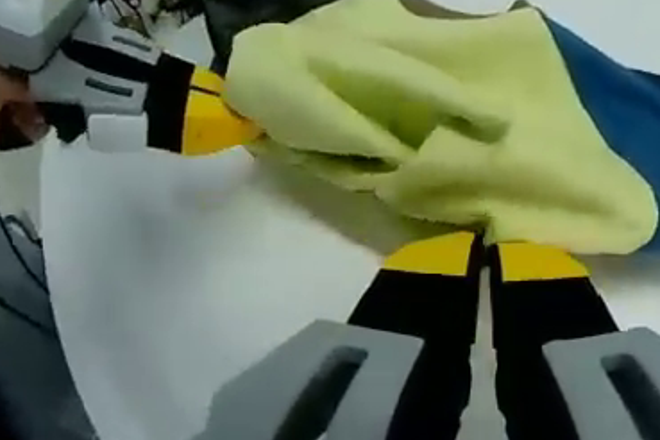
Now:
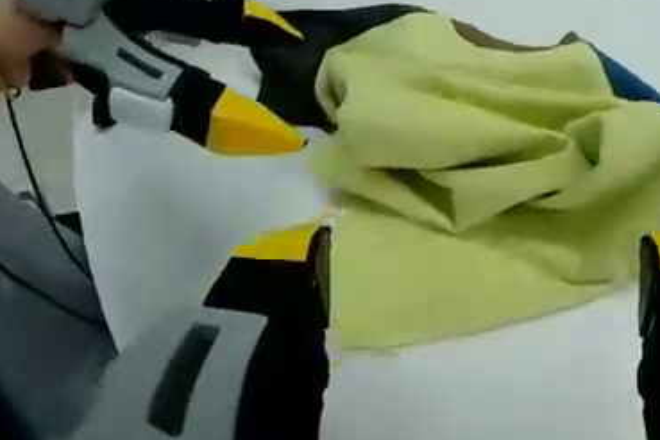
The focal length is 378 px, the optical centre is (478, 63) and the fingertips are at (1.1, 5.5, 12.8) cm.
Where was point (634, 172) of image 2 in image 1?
[583, 147]
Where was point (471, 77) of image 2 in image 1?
[408, 47]
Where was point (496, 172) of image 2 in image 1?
[425, 149]
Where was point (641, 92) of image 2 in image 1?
[596, 61]
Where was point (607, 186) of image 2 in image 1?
[552, 166]
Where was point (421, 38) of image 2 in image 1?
[361, 17]
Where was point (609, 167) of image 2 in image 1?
[550, 141]
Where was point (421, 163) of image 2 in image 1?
[344, 140]
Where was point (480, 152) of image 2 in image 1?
[405, 124]
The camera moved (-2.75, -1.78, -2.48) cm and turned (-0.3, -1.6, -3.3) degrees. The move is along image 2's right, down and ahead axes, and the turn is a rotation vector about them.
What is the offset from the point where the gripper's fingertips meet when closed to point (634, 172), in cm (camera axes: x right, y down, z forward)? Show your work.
Match in image 1: (583, 147)
Lens distortion: too large to triangulate
Estimated depth ≈ 14.3 cm
Right of the camera ≈ 6.5 cm
Down from the camera ≈ 4.5 cm
From the fingertips = (right, down, depth) - fingertips = (6.5, 4.5, 14.3) - (1.1, 5.5, 12.8) = (5.4, -1.0, 1.5) cm
Would closing now pinch that exact spot? no
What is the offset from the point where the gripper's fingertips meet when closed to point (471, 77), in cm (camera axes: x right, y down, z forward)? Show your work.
Match in image 1: (408, 47)
Lens distortion: small
With the camera's turn undone = (408, 47) rotated by (0.3, 1.6, 3.3) degrees = (420, 41)
Shift in x = 420 - 471 = -51 px
Pixels from centre = 420 - 478 = -58 px
Depth = (focal length × move right - pixels from centre × move ahead) / shift = (378 × (-2.75) - (-58) × (-2.48)) / (-51) = (-1039.5 - 143.84) / (-51) = -1183.34 / (-51) = 23.2 cm
Right of the camera = (x - centre x) × depth / focal length = (471 - 478) × 23.2 / 378 = -0.4 cm
Down from the camera = (y - centre y) × depth / focal length = (77 - 63) × 23.2 / 378 = 0.9 cm
From the fingertips = (right, down, depth) - fingertips = (-0.4, 0.9, 23.2) - (1.1, 5.5, 12.8) = (-1.5, -4.6, 10.4) cm
Would closing now pinch that exact spot? no
